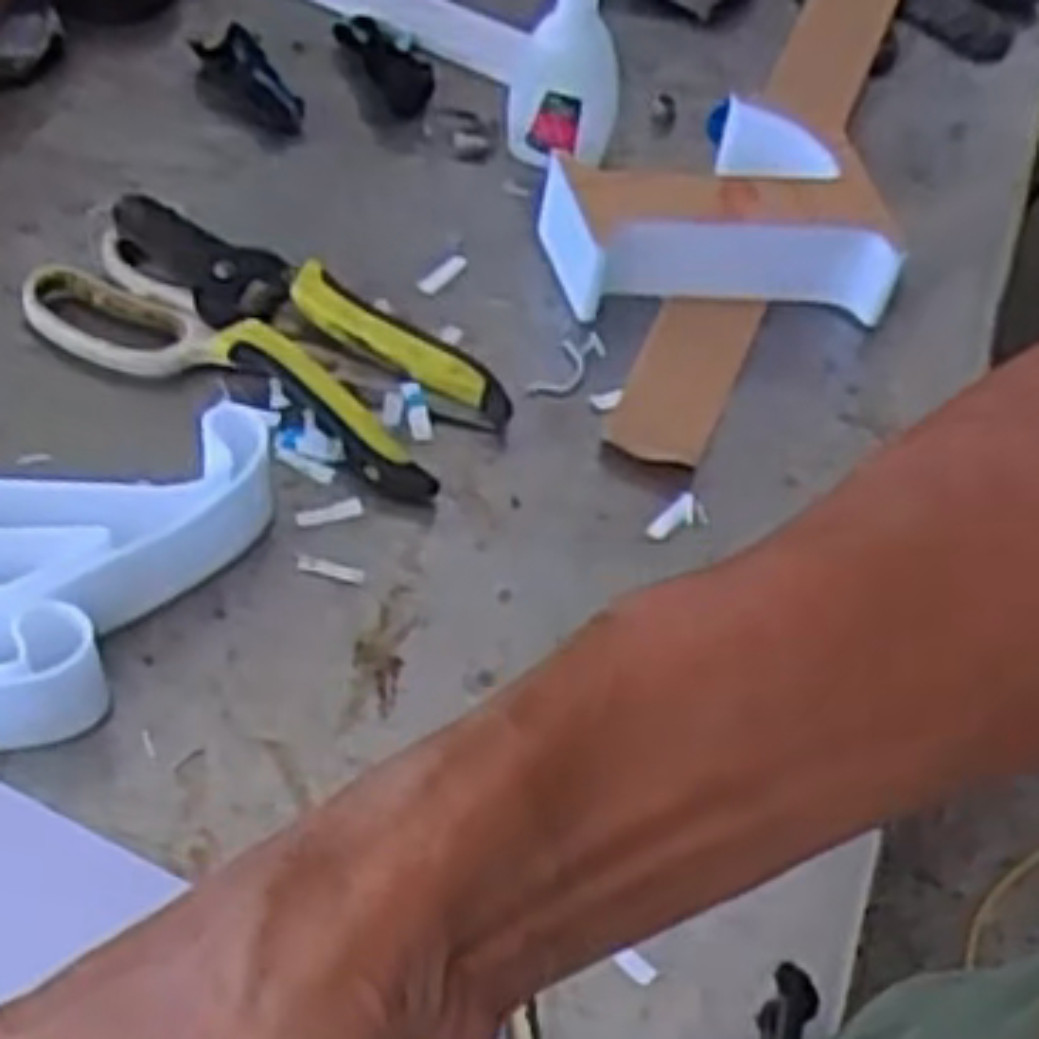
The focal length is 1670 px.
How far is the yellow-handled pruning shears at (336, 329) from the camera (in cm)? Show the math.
Opposite edges: (109, 231), (510, 400)
True size parallel to the image plane ≈ 17.1 cm
Apparent size = √((510 − 109)² + (400 − 231)²) = 435 px
Depth = focal length × true size / apparent size = 1670 × 17.1 / 435 = 65.6 cm
